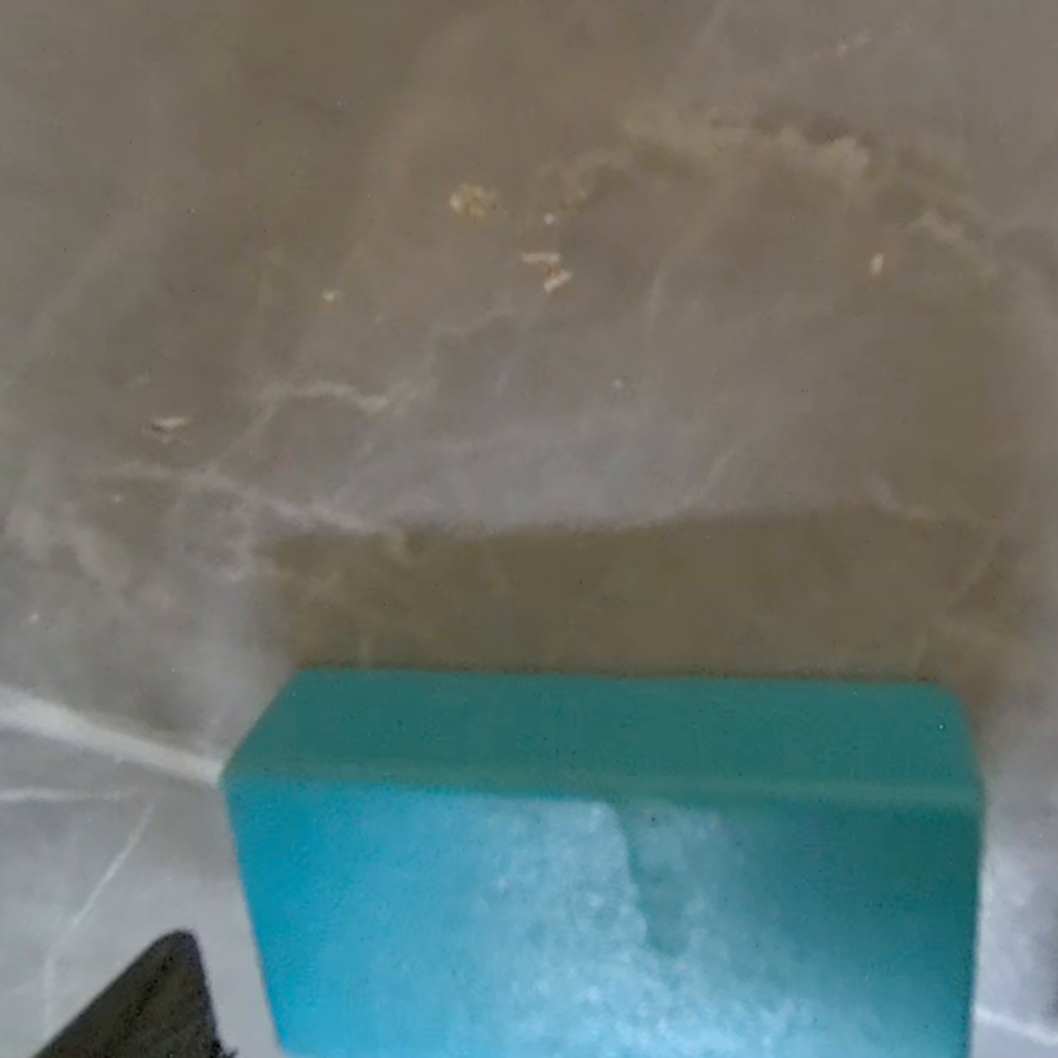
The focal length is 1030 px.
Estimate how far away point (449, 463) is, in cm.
8.8
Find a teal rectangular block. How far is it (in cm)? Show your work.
Position in the image: (564, 880)
Opposite edges: (239, 858), (976, 899)
Span in the image = √((976 − 239)² + (899 − 858)²) = 738 px
True span ≈ 5.7 cm
Distance = focal length × true span / span in the image = 1030 × 5.7 / 738 = 8.0 cm
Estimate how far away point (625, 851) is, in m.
0.08
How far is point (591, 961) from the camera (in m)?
0.08
